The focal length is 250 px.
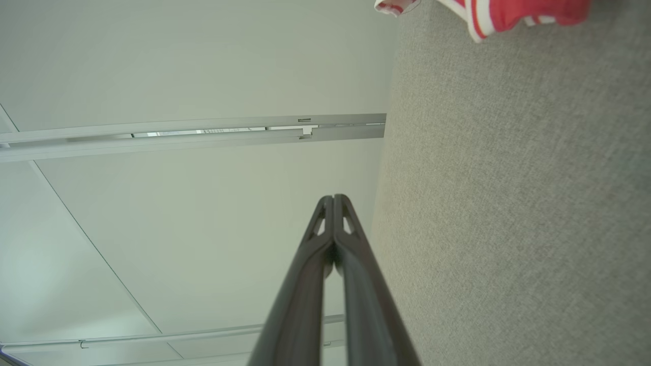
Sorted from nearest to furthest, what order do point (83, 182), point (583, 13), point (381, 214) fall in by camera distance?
1. point (583, 13)
2. point (381, 214)
3. point (83, 182)

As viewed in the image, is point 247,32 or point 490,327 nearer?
point 490,327

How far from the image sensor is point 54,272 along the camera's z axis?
80.8cm

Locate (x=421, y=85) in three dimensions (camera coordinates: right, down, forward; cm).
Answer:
(10.0, -9.9, 25.2)

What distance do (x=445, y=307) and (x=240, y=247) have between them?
71.3 centimetres

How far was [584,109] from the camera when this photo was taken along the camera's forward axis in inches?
4.27

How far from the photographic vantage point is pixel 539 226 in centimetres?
13.5

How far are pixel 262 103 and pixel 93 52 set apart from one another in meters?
0.356

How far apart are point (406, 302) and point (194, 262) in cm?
76.3

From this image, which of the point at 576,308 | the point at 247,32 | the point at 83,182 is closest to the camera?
the point at 576,308

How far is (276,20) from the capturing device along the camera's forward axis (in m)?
0.497

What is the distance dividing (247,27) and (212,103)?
0.183 m

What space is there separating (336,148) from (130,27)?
50.8 cm

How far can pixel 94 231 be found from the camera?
28.88 inches

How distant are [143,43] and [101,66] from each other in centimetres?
11.1

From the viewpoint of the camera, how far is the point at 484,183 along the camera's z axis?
174 millimetres

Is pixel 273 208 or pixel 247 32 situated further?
pixel 273 208

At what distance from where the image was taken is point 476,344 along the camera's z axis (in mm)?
190

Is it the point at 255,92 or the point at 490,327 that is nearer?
the point at 490,327

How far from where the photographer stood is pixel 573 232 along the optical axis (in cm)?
11.7

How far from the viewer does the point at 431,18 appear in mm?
227

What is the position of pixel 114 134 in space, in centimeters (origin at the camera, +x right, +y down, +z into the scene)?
(-50.6, -11.5, 58.5)

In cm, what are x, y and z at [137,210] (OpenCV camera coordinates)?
(-53.9, 8.0, 70.7)
